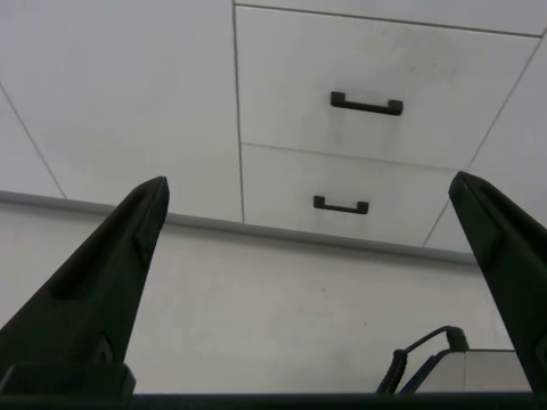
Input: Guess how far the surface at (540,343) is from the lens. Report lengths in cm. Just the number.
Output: 8.7
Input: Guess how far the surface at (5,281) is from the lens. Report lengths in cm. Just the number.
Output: 81.5
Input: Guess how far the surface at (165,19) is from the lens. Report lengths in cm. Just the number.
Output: 50.5
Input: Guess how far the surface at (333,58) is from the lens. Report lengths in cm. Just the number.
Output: 50.6
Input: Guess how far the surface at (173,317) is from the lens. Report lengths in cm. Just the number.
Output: 75.3
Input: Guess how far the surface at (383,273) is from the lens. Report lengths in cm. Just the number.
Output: 80.9
